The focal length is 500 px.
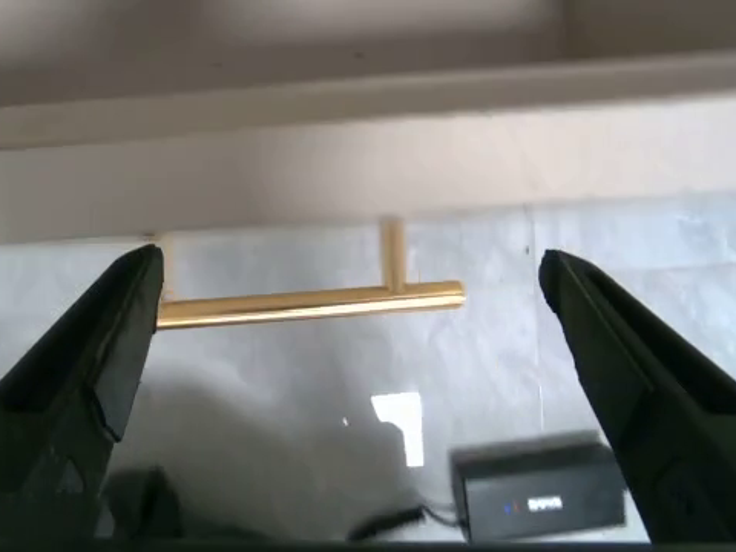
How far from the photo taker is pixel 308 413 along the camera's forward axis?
0.713m

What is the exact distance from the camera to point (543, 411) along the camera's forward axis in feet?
2.510

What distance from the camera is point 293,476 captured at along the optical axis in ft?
2.359

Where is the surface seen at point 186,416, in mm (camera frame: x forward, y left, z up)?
(698, 264, -204)

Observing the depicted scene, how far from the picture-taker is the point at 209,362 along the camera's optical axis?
0.697m

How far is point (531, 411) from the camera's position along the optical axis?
2.500 ft

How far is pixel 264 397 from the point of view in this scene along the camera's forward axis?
70.6 cm

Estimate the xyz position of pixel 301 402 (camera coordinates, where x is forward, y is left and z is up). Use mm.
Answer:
(710, 98, -182)

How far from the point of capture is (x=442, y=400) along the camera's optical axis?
0.739 metres

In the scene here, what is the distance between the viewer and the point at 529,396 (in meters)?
0.762

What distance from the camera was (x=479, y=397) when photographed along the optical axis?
74.8 centimetres
